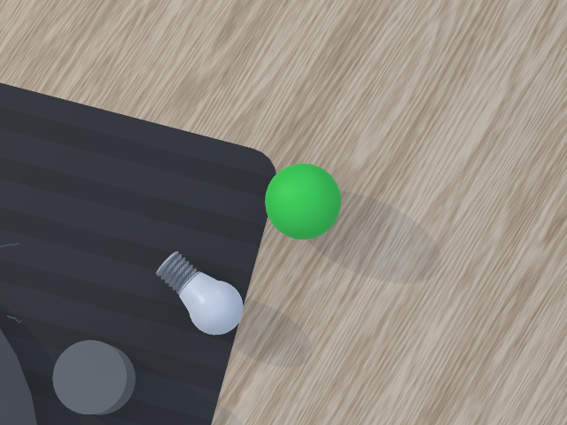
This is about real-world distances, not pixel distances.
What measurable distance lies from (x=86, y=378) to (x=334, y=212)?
0.150 m

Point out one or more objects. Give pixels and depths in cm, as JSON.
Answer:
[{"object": "ball", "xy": [303, 201], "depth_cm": 61.2}]

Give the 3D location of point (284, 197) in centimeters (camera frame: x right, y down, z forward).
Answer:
(0.1, -0.8, 61.5)

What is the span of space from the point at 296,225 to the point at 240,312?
0.175 ft

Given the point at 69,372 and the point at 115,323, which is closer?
the point at 69,372

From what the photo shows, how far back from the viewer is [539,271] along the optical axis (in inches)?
25.46

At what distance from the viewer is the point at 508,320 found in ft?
2.108

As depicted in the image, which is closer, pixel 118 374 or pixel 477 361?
pixel 118 374

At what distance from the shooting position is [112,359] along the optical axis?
601 mm

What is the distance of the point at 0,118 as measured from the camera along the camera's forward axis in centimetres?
66.0

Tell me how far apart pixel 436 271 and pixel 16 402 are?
229 mm

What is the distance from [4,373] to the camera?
24.51 inches

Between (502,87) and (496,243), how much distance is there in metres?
0.086

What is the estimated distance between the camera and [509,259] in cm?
64.8

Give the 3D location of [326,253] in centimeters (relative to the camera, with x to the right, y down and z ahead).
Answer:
(2.3, 2.2, 64.8)

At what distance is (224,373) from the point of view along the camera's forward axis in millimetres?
637

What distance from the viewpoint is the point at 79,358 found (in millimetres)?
602
